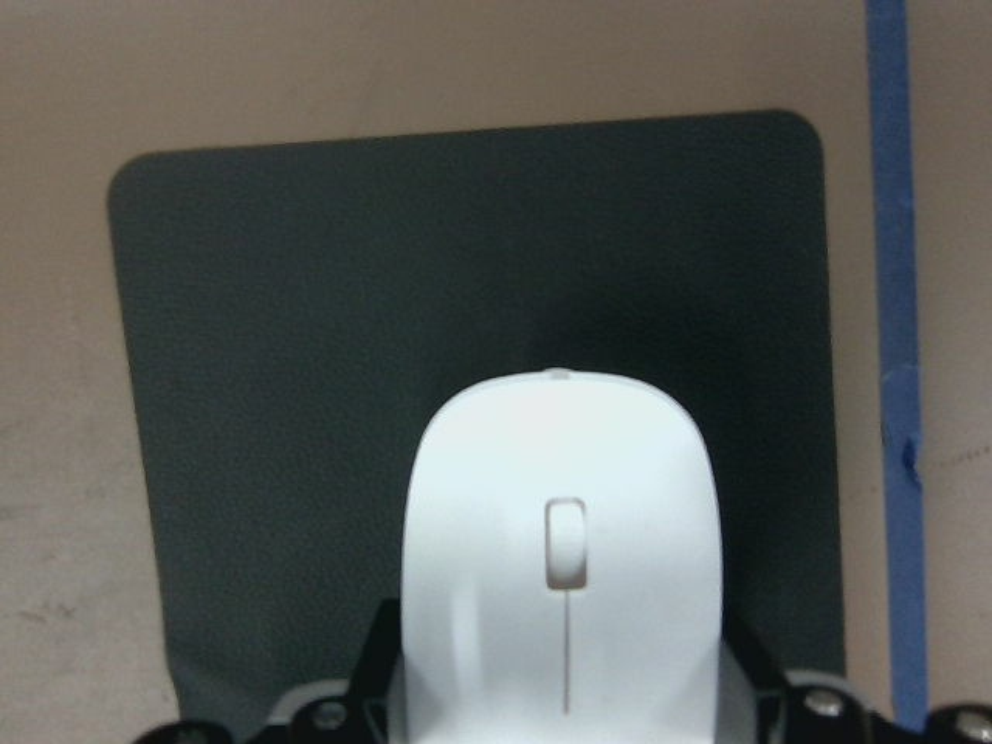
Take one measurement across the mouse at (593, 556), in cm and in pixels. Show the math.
Actual size ≈ 6.0 cm
Edges: (403, 556), (719, 556)
Size in pixels = 719 − 403 = 316 px
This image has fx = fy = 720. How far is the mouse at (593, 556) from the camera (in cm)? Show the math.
Depth = focal length × actual size / size in pixels = 720 × 6.0 / 316 = 13.7 cm
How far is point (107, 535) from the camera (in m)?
0.168
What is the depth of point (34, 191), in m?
0.160
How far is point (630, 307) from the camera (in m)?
0.171
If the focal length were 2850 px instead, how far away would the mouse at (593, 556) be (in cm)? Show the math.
Depth = focal length × actual size / size in pixels = 2850 × 6.0 / 316 = 54.1 cm
